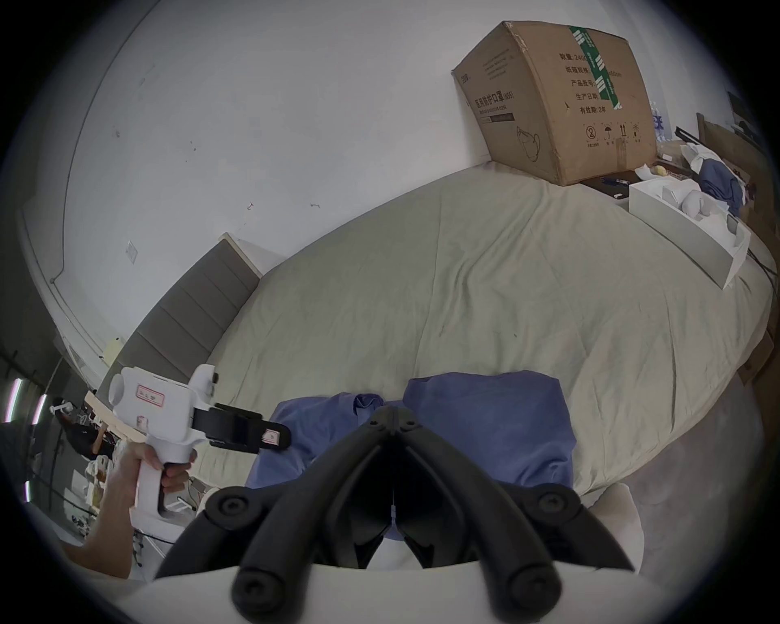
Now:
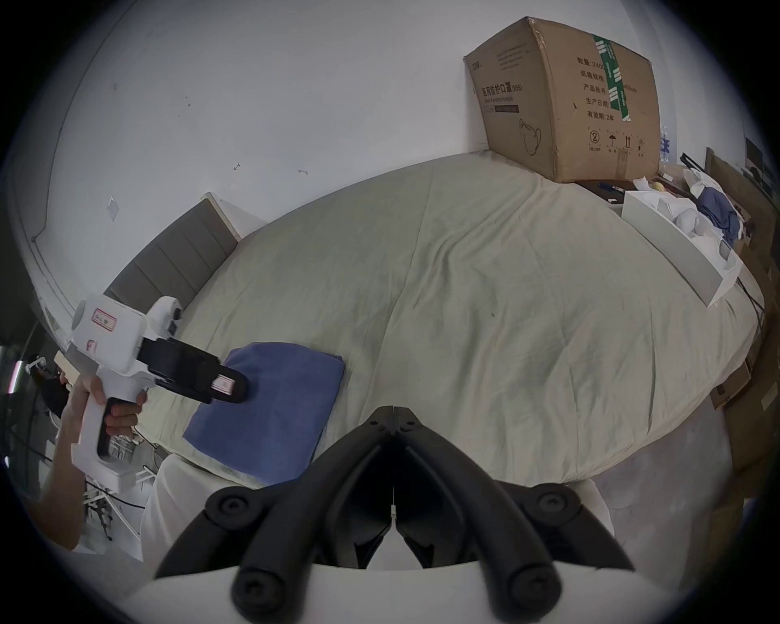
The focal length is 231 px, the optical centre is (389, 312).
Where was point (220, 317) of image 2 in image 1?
[252, 355]
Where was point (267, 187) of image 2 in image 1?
[282, 223]
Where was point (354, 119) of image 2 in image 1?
[357, 149]
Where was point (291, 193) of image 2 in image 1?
[306, 228]
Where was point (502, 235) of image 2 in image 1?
[517, 252]
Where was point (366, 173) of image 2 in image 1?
[377, 200]
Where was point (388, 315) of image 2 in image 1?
[416, 346]
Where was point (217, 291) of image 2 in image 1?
[245, 329]
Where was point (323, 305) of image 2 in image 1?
[353, 340]
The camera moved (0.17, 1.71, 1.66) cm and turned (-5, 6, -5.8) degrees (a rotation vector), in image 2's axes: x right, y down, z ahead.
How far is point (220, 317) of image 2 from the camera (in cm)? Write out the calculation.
In image 1: (252, 355)
Lens distortion: too large to triangulate
Estimated depth ≈ 52.7 cm
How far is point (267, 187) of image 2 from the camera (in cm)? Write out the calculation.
In image 1: (282, 223)
Lens distortion: too large to triangulate
Estimated depth ≈ 102.3 cm
